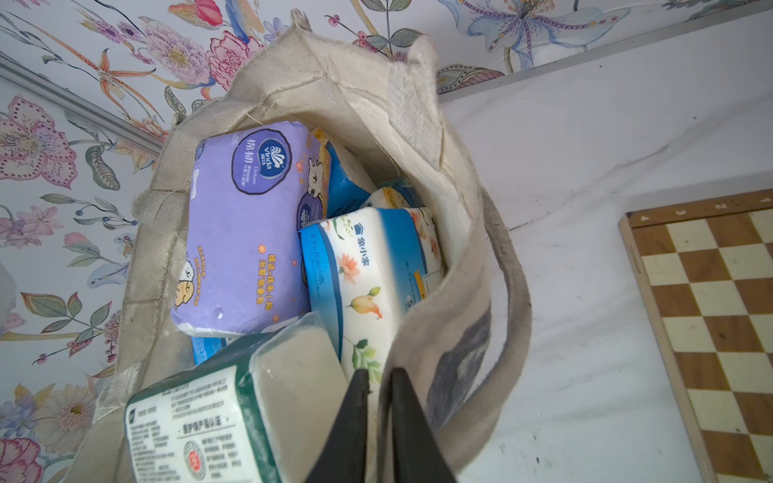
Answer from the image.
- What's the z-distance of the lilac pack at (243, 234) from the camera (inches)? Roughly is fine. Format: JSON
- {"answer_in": 7}
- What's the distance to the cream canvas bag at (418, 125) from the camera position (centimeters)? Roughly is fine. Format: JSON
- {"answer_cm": 13}
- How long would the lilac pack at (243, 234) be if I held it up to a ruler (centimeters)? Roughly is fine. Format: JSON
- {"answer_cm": 13}
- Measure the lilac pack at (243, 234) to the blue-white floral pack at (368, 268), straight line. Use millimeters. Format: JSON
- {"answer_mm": 90}
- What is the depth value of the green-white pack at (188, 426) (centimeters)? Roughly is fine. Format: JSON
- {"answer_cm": 13}
